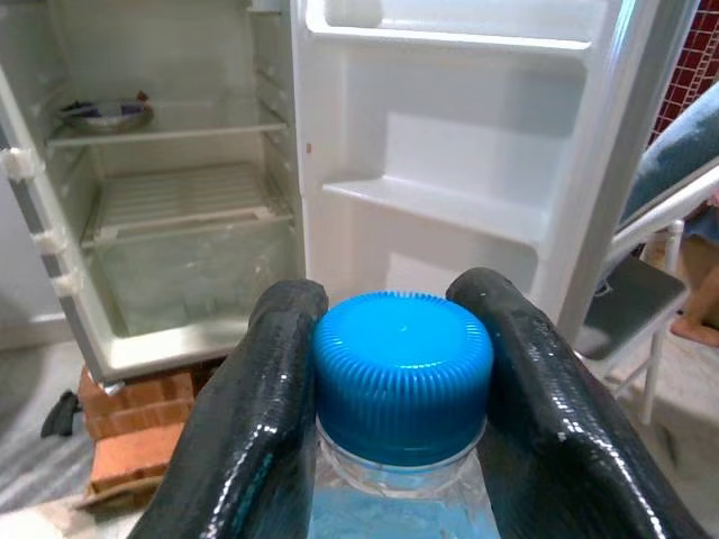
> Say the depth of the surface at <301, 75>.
572 mm.
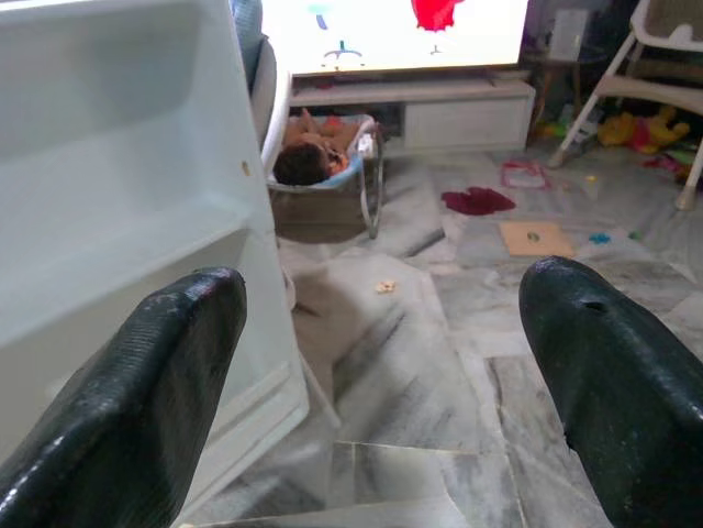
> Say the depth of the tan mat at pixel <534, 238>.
1519 mm.
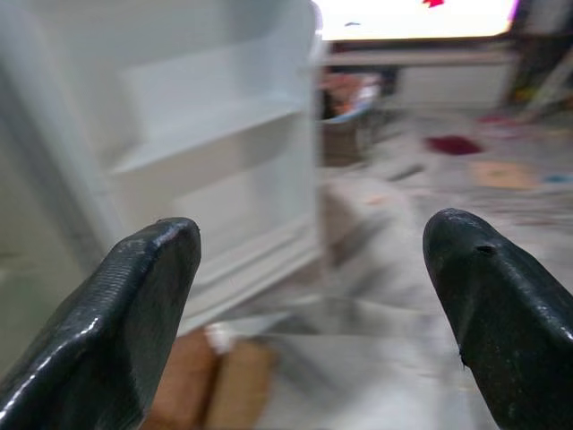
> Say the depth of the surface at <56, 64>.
407 mm.
